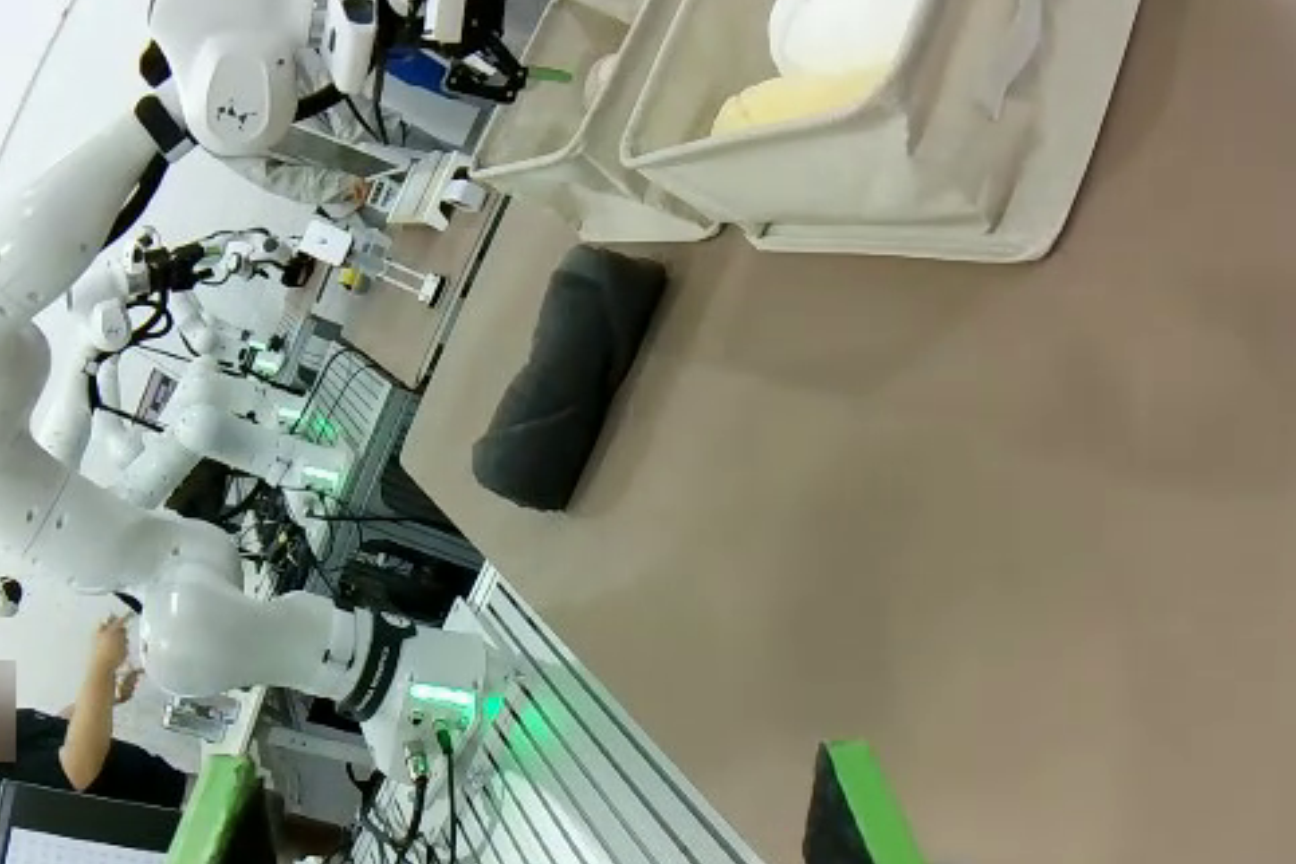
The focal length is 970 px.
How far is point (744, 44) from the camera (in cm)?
60.4
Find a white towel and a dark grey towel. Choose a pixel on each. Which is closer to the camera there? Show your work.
White towel: pixel (870, 4), depth ≈ 48.2 cm
Dark grey towel: pixel (572, 374), depth ≈ 72.9 cm
Comparison: 48.2 < 72.9
Closer to the camera: white towel
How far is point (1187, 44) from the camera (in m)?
0.356
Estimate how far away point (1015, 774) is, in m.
0.351
